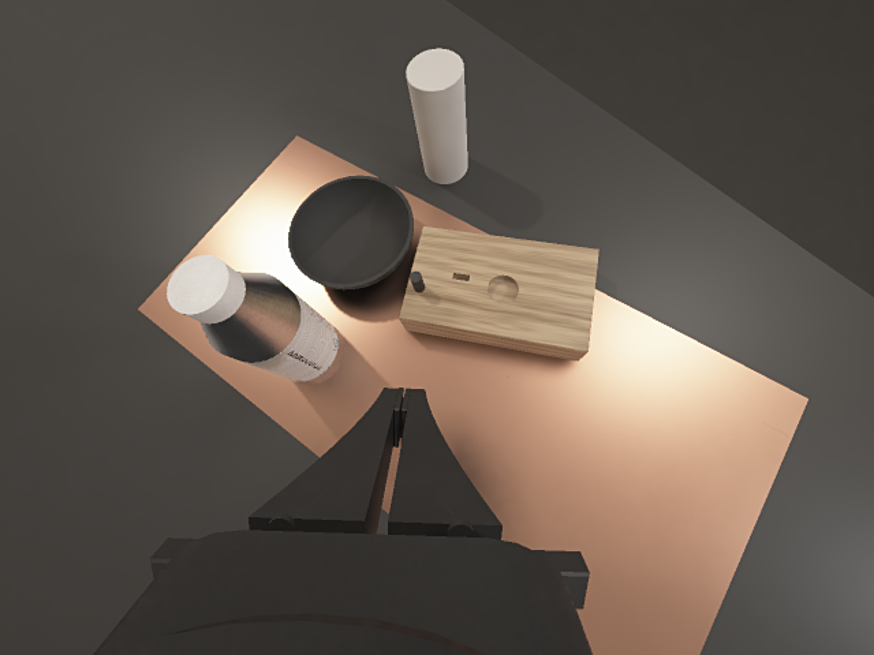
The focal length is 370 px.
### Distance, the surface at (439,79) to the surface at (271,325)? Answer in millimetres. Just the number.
191

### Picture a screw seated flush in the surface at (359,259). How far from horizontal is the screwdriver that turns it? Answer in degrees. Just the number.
90

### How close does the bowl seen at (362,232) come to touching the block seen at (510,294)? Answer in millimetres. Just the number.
6

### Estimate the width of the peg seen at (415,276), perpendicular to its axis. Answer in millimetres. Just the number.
8

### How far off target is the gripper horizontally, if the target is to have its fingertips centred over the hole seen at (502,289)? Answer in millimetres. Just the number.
103

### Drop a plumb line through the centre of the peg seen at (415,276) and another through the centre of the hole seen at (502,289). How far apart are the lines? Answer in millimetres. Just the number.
59

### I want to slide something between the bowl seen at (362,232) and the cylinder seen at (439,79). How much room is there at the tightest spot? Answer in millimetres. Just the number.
38

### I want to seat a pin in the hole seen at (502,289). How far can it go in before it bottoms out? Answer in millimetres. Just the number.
6

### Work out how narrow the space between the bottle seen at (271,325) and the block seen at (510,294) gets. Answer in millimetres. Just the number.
49

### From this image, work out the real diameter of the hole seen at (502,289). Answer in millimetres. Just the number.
22

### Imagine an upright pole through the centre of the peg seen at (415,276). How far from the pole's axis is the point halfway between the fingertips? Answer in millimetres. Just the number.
95

